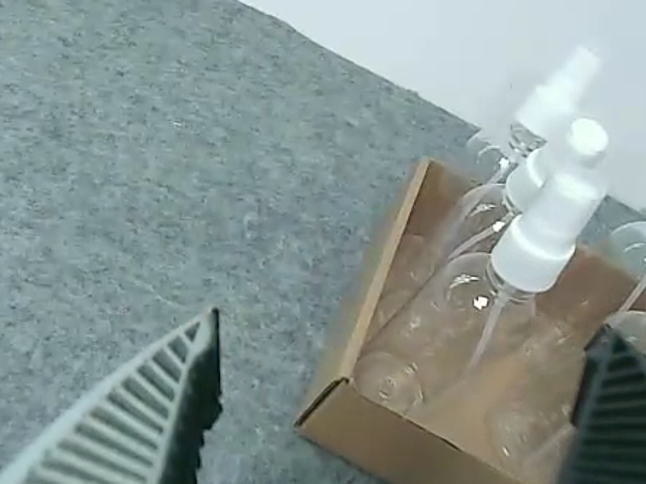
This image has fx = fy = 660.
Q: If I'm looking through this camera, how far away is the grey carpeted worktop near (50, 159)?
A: 0.344m
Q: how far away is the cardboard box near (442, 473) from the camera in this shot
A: 0.280m
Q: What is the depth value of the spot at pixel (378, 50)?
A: 0.563m
